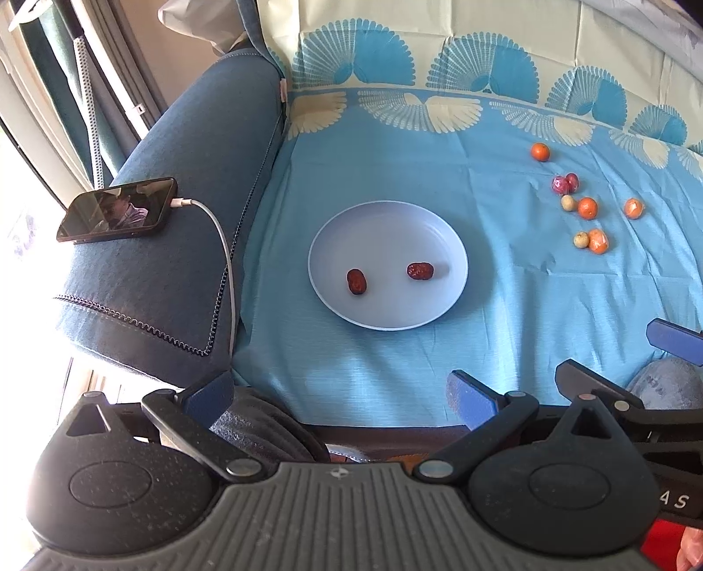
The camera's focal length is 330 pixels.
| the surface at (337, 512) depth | 0.05 meters |
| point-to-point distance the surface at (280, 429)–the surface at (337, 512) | 0.29 meters |
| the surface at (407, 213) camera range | 0.44 meters |
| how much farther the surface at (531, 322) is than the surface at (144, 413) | 0.27 meters |
